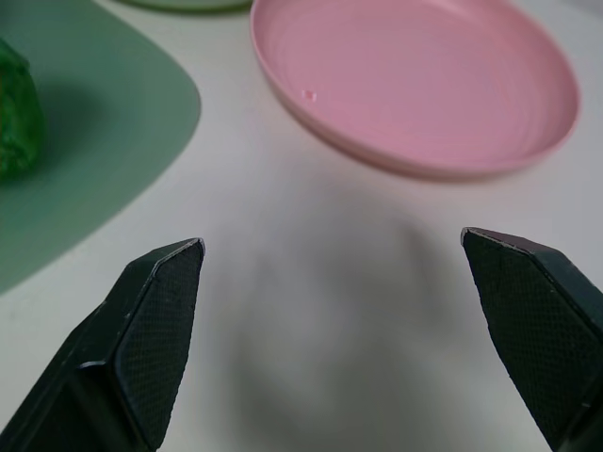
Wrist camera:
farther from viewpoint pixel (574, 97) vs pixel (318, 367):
Pixel (574, 97).
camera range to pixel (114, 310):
6.4 centimetres.
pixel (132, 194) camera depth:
16.3 centimetres.
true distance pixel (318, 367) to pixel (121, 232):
9.6 centimetres.
